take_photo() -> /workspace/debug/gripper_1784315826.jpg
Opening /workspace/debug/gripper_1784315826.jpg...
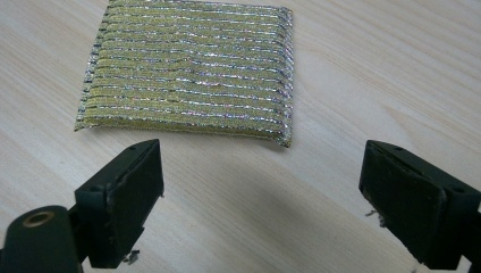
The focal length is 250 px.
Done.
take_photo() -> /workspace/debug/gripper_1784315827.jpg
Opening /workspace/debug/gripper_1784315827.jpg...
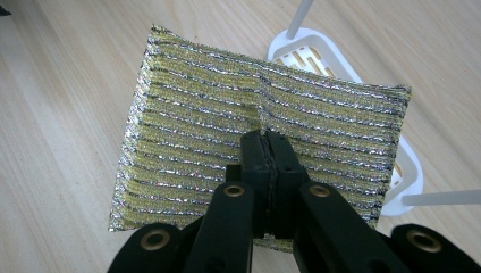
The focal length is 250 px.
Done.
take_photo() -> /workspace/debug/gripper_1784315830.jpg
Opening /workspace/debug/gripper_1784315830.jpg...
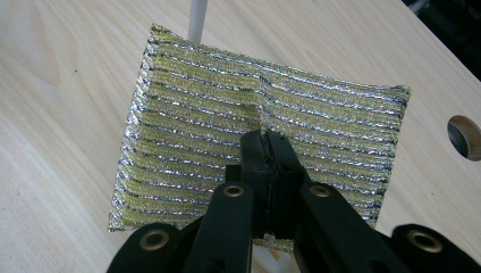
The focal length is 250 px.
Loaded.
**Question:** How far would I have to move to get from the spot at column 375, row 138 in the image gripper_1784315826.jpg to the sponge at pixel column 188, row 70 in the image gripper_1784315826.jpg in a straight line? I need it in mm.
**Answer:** Approx. 124 mm

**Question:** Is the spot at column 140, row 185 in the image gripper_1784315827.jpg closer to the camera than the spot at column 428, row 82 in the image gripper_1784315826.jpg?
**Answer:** Yes

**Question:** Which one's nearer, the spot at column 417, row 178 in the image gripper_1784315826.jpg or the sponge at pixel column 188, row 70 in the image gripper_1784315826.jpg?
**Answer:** The spot at column 417, row 178 in the image gripper_1784315826.jpg

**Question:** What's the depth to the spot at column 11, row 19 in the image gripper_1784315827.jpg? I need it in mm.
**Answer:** Approx. 211 mm

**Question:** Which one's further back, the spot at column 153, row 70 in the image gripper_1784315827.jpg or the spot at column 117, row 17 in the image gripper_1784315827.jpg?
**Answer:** The spot at column 117, row 17 in the image gripper_1784315827.jpg

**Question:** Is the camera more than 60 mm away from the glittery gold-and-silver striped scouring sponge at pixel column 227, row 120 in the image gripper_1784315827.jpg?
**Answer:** Yes

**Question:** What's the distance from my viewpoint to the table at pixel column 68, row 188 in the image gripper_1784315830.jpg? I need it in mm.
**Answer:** Approx. 153 mm

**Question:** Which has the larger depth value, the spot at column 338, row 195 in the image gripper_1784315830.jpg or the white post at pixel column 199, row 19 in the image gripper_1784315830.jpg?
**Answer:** The white post at pixel column 199, row 19 in the image gripper_1784315830.jpg

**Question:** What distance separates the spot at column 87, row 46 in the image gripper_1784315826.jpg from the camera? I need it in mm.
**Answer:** Approx. 168 mm

